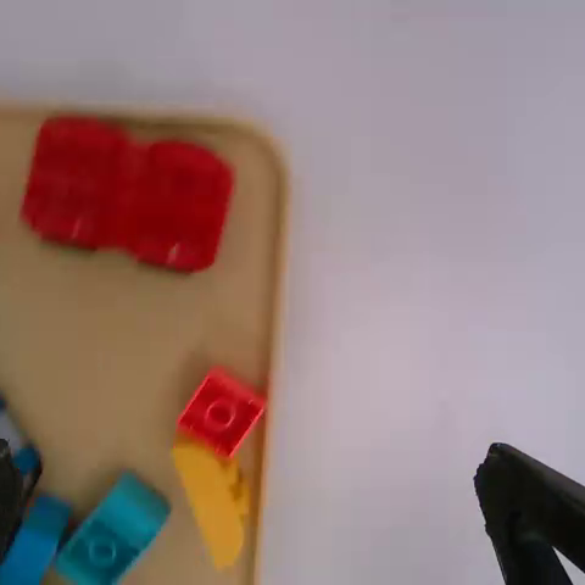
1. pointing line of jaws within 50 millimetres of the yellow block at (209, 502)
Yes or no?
no
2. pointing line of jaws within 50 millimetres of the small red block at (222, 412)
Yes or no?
no
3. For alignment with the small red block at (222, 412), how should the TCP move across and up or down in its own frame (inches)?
left by 0.4 inches, down by 3.1 inches
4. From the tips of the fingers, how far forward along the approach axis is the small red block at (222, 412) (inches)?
4.4 inches
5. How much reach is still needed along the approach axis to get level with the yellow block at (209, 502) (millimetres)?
87 millimetres
